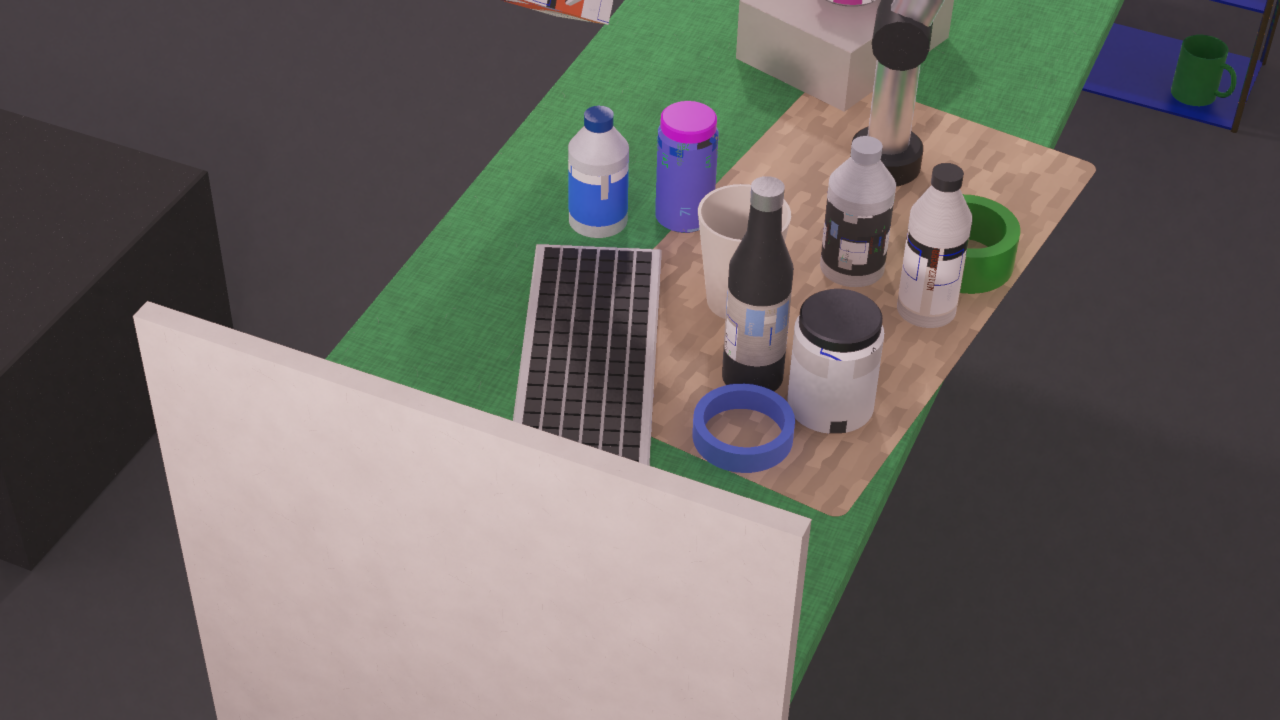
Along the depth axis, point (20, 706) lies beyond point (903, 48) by 60 cm.
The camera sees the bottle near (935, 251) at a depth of 187 cm.
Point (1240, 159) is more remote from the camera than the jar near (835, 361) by 180 cm.
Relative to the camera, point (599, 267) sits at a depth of 197 cm.
